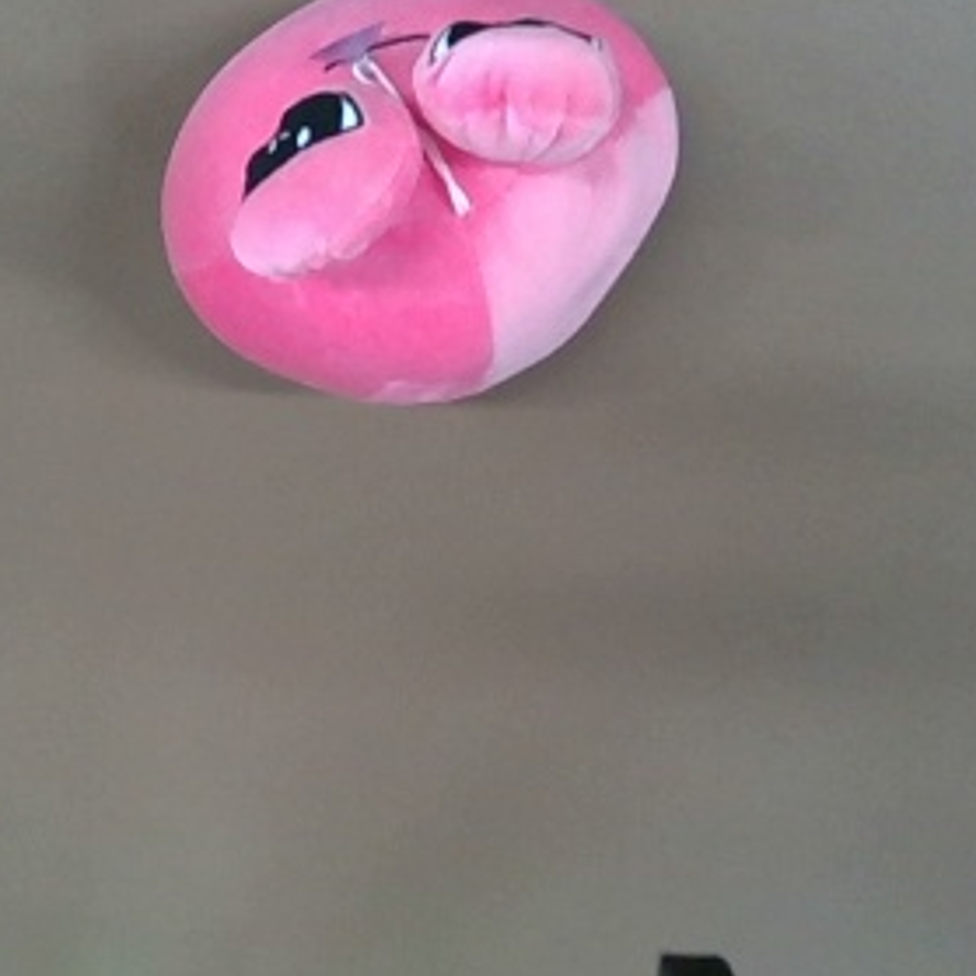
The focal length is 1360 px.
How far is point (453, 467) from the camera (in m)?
0.60
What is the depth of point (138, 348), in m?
0.58
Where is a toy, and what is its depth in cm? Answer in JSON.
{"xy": [418, 173], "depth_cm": 36.7}
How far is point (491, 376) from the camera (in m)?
0.46
